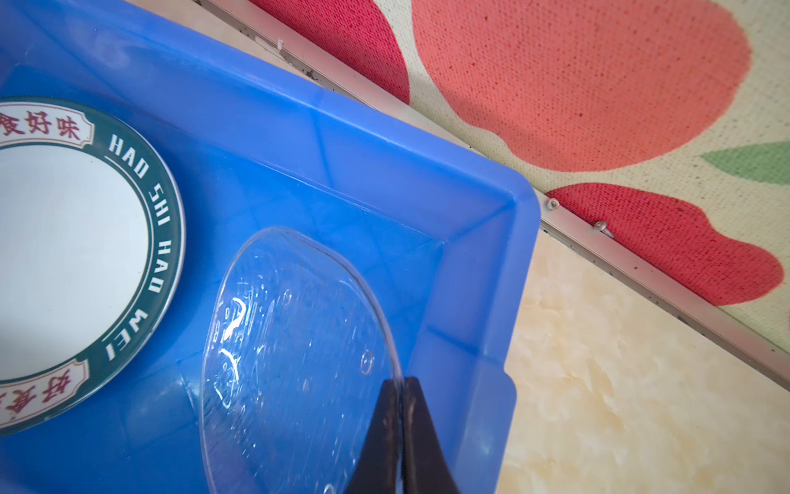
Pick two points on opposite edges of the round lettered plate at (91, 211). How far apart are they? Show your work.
Physical size ≈ 16.0 cm
Opposite edges: (92, 108), (92, 392)
Size in the image = 392 - 108 = 284 px
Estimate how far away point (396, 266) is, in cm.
20.3
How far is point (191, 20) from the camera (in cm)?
22.6
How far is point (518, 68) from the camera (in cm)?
18.1
